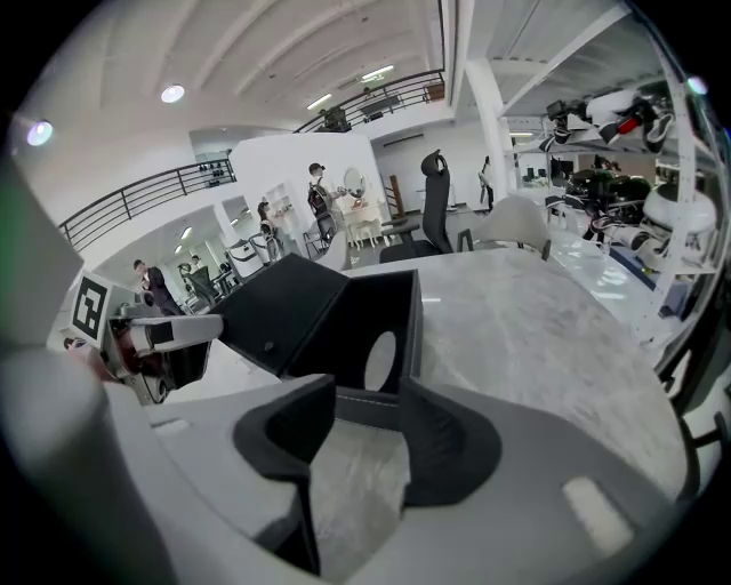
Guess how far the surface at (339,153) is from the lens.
About 282.9 centimeters
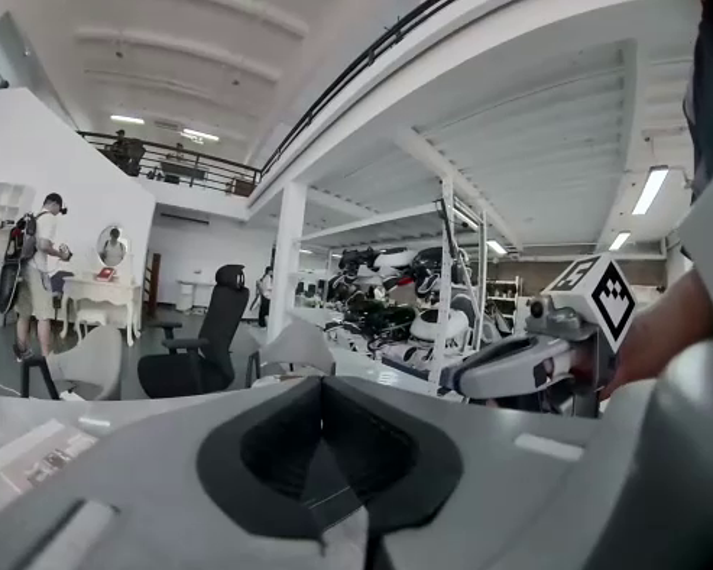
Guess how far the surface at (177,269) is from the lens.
About 418.2 centimeters
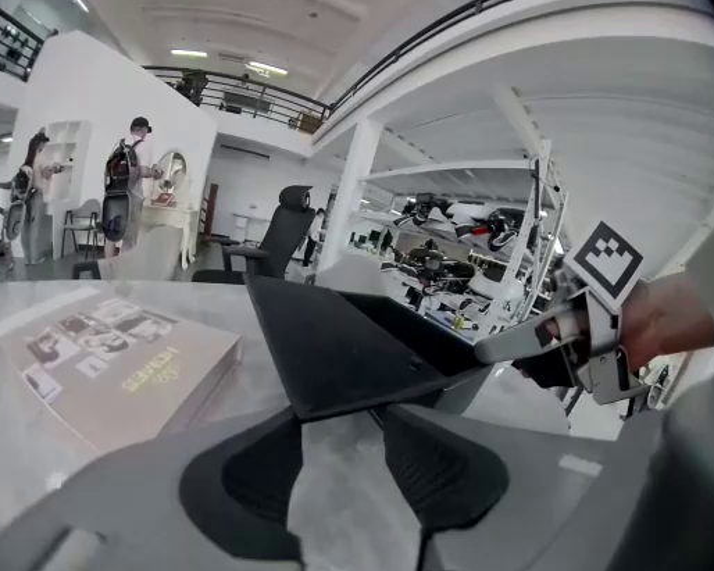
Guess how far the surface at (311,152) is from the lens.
About 431.0 centimeters
